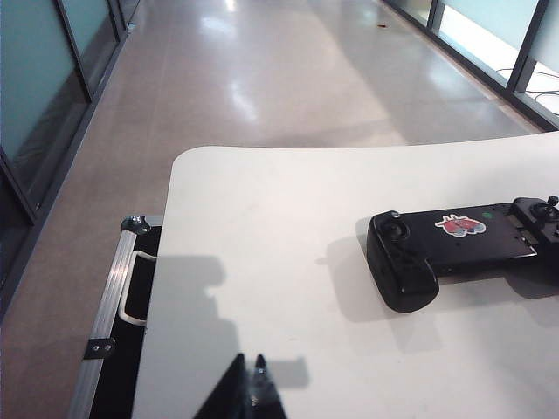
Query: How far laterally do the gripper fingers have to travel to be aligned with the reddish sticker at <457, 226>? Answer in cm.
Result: 18.8cm to the right.
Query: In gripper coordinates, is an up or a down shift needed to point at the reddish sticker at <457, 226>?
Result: Down.
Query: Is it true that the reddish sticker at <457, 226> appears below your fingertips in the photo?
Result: No.
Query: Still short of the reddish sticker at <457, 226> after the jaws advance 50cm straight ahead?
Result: No.
